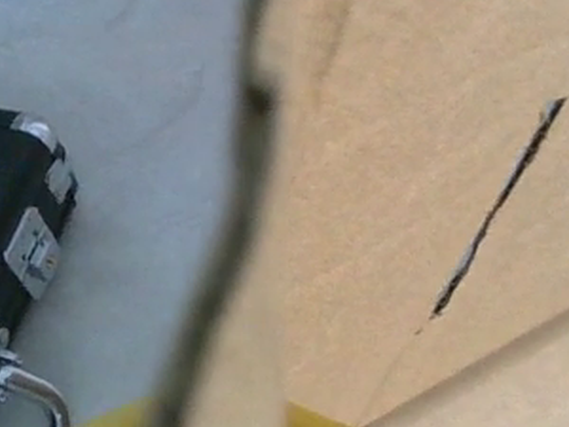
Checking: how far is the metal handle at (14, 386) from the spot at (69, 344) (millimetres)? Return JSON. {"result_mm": 38}
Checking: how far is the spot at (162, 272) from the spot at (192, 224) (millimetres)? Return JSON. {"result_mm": 27}
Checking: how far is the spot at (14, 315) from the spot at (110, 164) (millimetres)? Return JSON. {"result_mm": 98}
